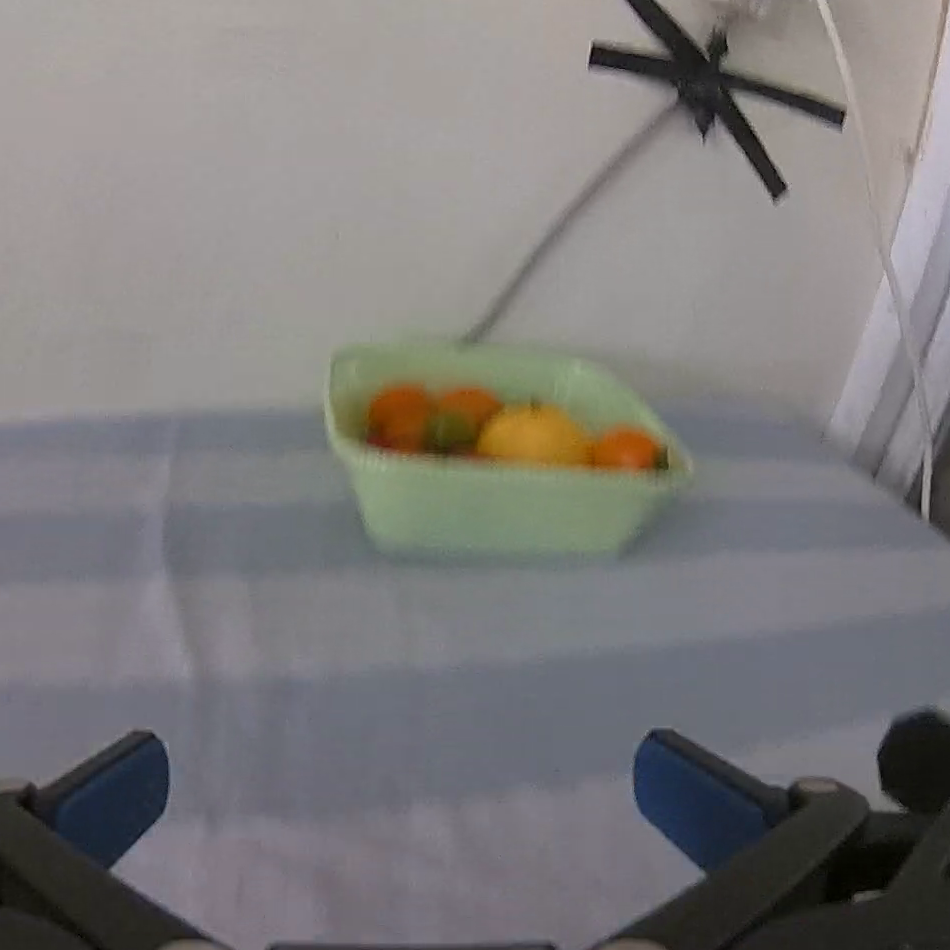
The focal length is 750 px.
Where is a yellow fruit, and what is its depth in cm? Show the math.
Position in the image: (529, 435)
Endpoints: (483, 429), (589, 438)
Size in pixels = sqrt((589 - 483)^2 + (438 - 429)^2) = 106 px
Actual size: about 5.1 cm
Depth = focal length * actual size / size in pixels = 750 * 5.1 / 106 = 36.1 cm
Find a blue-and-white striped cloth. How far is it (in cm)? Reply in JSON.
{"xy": [401, 751], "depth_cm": 24.8}
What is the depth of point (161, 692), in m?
0.25
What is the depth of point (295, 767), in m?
0.24
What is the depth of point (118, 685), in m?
0.25
